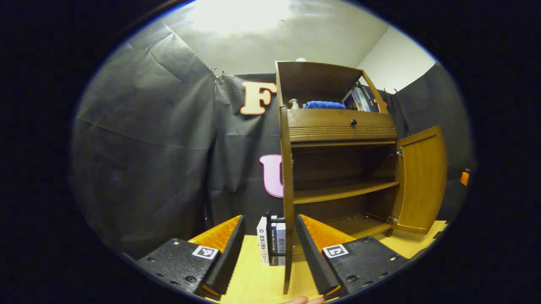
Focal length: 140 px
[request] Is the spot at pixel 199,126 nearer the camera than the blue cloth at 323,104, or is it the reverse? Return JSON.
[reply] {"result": "blue cloth at 323,104"}
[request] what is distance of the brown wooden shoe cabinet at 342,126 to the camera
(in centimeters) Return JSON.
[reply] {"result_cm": 47}
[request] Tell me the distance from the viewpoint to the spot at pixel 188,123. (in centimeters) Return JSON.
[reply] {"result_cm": 56}
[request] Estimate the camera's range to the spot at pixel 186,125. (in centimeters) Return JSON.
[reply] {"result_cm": 54}
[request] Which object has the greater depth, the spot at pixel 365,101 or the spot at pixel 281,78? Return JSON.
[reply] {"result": "spot at pixel 281,78"}
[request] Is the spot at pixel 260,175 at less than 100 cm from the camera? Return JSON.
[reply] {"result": true}
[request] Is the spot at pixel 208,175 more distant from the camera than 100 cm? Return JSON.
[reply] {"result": false}
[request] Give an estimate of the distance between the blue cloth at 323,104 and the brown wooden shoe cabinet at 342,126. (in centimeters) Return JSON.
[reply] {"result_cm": 14}
